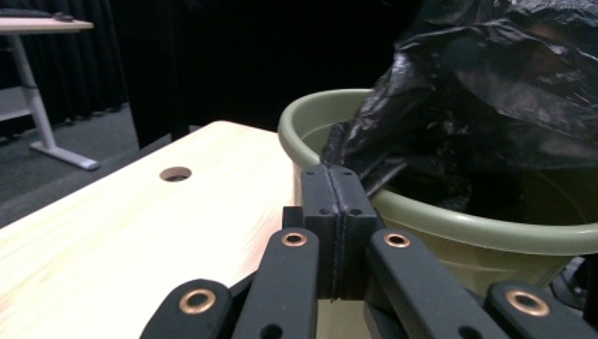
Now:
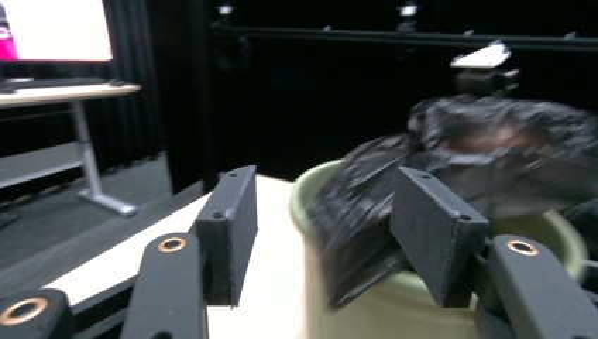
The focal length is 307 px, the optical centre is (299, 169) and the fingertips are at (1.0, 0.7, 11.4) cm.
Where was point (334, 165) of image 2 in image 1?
[332, 92]
